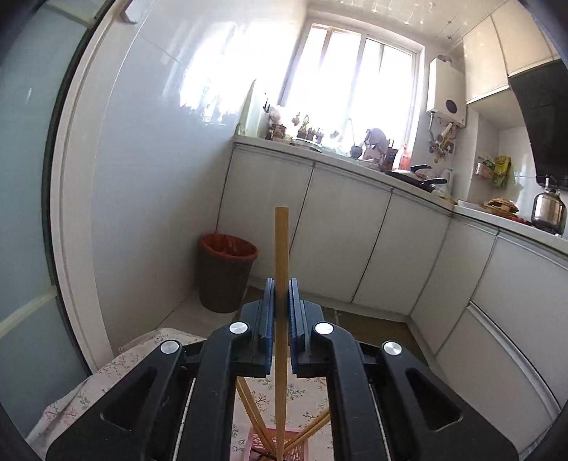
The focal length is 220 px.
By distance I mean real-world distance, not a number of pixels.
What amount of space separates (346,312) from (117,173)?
122.8cm

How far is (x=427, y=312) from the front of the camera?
94.7cm

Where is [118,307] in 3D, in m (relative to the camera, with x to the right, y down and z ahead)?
(-0.468, 0.216, 0.466)

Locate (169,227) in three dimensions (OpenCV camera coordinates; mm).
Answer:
(-389, -10, 683)

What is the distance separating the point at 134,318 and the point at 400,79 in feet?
7.71

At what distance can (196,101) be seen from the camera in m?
0.58

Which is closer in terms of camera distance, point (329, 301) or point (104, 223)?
point (104, 223)

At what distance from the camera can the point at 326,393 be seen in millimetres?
357

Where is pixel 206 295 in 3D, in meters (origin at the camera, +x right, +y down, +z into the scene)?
(-0.350, 0.294, 0.920)

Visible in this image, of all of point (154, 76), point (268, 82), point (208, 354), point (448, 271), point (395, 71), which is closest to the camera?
point (208, 354)

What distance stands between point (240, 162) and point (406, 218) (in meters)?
0.87

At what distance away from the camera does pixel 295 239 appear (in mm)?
1086

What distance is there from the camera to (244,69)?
0.79 m

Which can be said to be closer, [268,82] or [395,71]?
[268,82]

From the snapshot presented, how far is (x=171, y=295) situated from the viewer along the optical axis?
78.8 cm

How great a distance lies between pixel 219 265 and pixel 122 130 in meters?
0.62

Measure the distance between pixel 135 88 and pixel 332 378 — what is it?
56.3 centimetres

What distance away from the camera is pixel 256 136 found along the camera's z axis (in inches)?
49.55

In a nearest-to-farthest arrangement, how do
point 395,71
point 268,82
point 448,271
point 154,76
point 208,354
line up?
point 208,354
point 154,76
point 448,271
point 268,82
point 395,71

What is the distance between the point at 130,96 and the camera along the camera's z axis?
32.3 cm

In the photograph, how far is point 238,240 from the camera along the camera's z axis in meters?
1.06

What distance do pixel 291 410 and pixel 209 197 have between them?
869 mm

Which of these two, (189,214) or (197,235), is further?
(197,235)
